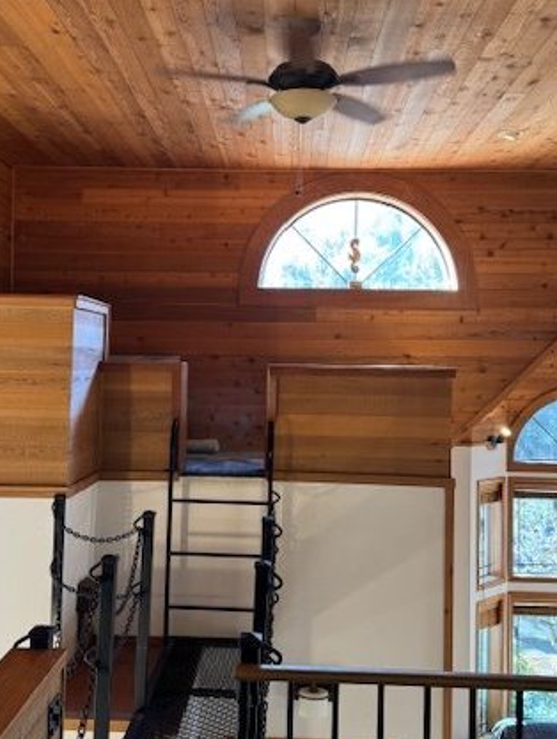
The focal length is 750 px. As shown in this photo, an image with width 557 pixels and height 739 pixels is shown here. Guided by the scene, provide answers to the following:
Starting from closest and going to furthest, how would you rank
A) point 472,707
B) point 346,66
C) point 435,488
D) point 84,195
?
point 472,707, point 346,66, point 435,488, point 84,195

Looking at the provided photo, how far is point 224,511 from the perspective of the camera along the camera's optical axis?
495cm

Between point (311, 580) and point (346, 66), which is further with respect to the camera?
point (311, 580)

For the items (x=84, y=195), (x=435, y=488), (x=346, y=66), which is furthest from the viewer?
(x=84, y=195)

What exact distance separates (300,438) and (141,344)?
6.89 feet

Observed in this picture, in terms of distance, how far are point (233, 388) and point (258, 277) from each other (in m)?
0.96

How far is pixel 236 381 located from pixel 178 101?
254cm

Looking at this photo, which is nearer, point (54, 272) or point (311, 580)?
point (311, 580)

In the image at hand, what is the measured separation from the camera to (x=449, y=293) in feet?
20.4

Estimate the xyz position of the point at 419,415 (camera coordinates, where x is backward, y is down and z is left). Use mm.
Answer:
(-4718, 283, -875)

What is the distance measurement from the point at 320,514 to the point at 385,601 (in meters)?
0.66

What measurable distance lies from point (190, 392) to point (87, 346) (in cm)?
191

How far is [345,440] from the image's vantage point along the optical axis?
475 centimetres

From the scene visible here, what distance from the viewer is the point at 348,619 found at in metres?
4.77

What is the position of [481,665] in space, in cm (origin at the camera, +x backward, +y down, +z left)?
(-877, 336, -231)

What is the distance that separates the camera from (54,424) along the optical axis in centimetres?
423

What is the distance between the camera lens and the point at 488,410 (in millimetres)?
6355

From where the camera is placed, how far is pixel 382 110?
4594mm

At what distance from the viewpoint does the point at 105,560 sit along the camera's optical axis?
11.0ft

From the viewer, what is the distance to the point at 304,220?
6.34 m

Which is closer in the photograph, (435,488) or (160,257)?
(435,488)

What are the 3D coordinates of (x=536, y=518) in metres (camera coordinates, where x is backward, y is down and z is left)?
(-9.17, 1.78, -3.09)

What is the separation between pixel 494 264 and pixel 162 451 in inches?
124
